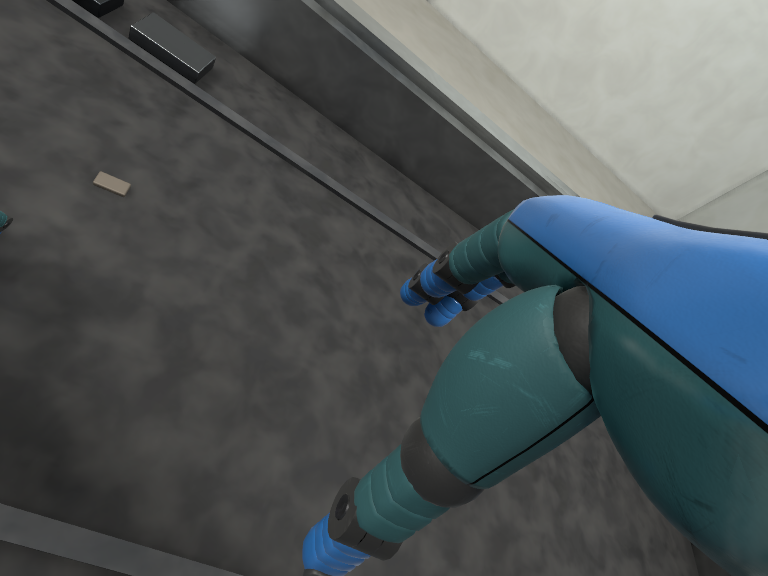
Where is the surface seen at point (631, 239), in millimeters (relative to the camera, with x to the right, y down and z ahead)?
(46, -9, 79)

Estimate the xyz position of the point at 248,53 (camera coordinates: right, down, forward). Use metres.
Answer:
(-0.231, -0.400, 0.728)

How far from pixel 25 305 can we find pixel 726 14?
534.9 cm

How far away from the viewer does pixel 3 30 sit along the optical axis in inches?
19.72

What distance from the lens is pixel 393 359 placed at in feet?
1.990

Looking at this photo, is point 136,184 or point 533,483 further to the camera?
point 533,483

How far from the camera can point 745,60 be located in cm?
399.6

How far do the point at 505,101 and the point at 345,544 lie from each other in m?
4.497

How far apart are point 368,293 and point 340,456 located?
0.239 metres

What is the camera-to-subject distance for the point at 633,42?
13.304 feet

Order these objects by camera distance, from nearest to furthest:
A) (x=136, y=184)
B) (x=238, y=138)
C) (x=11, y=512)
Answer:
(x=11, y=512) → (x=136, y=184) → (x=238, y=138)

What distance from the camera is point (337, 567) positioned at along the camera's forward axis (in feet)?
0.403

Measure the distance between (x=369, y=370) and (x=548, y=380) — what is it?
0.505 metres

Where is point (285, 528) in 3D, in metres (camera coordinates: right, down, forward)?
(-0.098, 0.238, 0.423)

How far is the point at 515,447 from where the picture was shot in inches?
3.38

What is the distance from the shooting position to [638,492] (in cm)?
79.7

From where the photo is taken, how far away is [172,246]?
0.495 m

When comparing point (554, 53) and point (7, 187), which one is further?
point (554, 53)

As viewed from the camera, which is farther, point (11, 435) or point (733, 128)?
point (733, 128)

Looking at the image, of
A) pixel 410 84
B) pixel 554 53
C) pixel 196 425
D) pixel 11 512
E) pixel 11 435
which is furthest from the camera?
pixel 554 53

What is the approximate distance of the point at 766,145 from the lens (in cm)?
451.3

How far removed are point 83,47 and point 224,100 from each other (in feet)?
0.587

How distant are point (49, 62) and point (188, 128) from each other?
162mm
